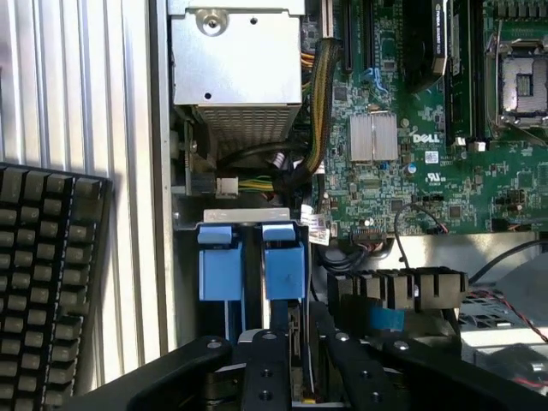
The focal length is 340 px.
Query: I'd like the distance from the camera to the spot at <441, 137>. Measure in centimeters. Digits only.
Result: 32.4
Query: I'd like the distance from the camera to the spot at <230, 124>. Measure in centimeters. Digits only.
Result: 20.5
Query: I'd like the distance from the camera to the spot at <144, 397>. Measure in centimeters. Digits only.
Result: 7.8
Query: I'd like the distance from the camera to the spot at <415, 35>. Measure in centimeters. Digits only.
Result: 27.8
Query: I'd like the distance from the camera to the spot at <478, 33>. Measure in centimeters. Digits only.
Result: 31.9
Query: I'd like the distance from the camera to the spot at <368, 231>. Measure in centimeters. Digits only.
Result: 31.8
